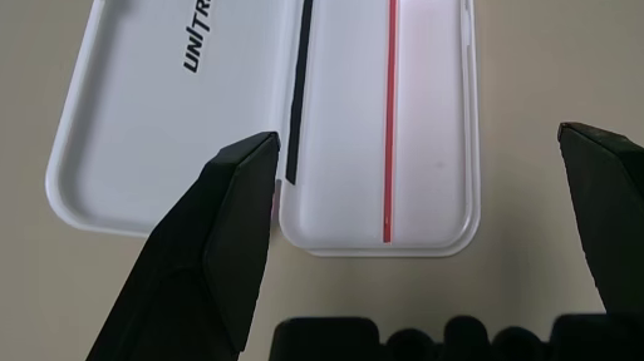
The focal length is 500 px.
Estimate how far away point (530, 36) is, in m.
0.230
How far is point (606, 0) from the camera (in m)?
0.227
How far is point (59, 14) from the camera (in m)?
0.320
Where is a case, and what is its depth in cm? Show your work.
Location: (234, 28)
Edge pixels: (88, 22), (475, 63)
Span in pixels = √((475 - 88)² + (63 - 22)²) = 389 px
True span ≈ 16.0 cm
Depth = focal length · true span / span in pixels = 500 · 16.0 / 389 = 20.6 cm
